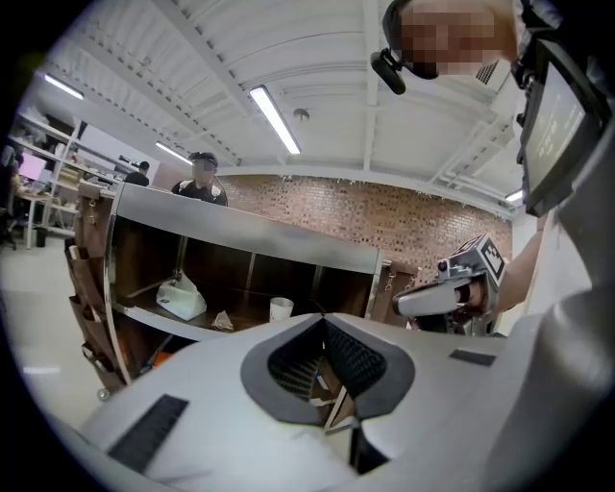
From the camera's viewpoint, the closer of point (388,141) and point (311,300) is point (311,300).
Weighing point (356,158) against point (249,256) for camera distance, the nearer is point (249,256).
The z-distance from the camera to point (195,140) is 2.21 m.
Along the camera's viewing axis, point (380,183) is 2.21 m out.
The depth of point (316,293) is 0.76 m.
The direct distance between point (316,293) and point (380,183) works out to 2.25 m.
